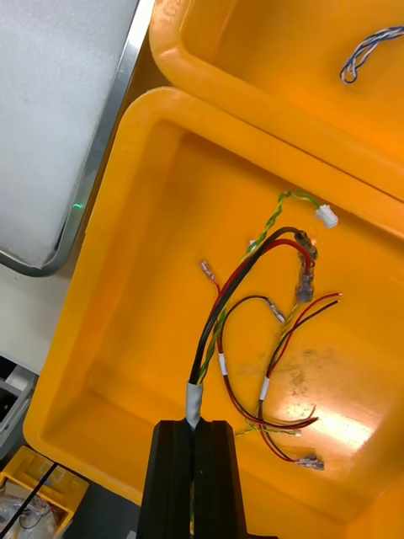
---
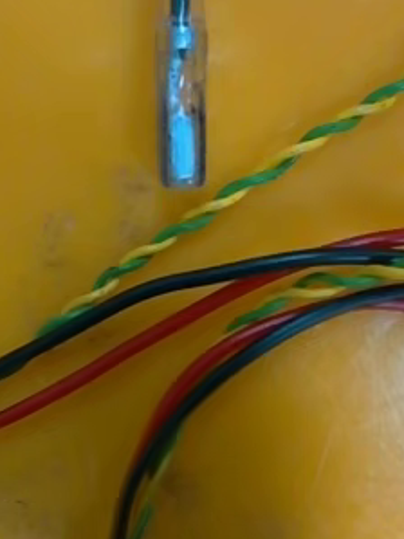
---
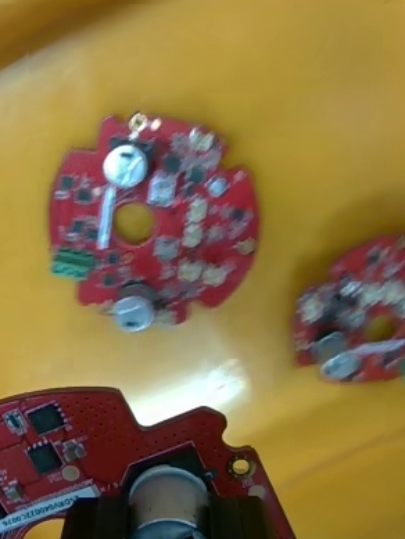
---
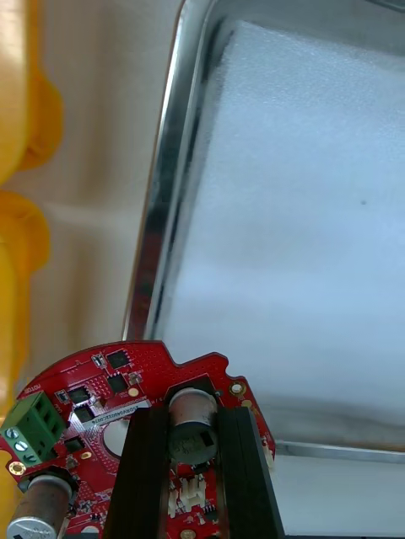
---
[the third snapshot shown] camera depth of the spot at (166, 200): 22.8 cm.
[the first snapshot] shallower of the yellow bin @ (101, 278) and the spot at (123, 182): The spot at (123, 182).
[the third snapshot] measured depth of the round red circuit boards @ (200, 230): 23.0 cm.
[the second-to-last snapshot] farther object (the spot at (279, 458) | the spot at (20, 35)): The spot at (279, 458).
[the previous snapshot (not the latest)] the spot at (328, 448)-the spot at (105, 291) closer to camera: The spot at (105, 291).
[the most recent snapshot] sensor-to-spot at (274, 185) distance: 18.5 cm.
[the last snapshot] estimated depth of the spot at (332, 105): 17.4 cm.
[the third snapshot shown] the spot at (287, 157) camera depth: 23.9 cm.
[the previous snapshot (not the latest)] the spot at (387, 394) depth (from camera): 30.2 cm.
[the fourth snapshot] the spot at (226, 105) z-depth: 16.9 cm.
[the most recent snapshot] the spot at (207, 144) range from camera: 17.4 cm.
